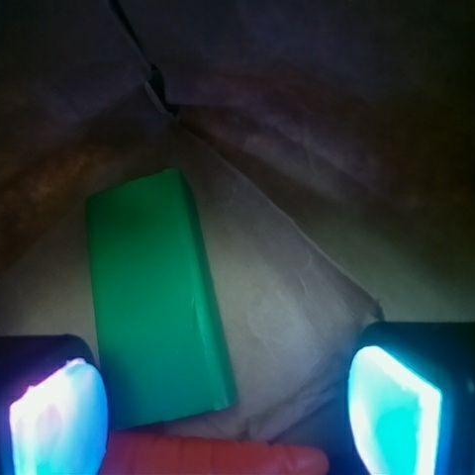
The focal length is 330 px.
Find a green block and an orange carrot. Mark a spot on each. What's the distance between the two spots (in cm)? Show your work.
Green block: pixel (160, 381), depth ~ 7.4 cm
Orange carrot: pixel (134, 454), depth ~ 6.6 cm
Difference in the image plane ~ 1.4 cm
Depth difference = 7.4 - 6.6 = 0.8 cm
Straight-line distance = sqrt(difference in the image plane**2 + depth difference**2) = sqrt(1.4**2 + 0.8**2) = 1.6 cm
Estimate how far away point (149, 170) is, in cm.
10.0
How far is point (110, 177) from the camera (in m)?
0.10
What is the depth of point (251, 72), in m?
0.08
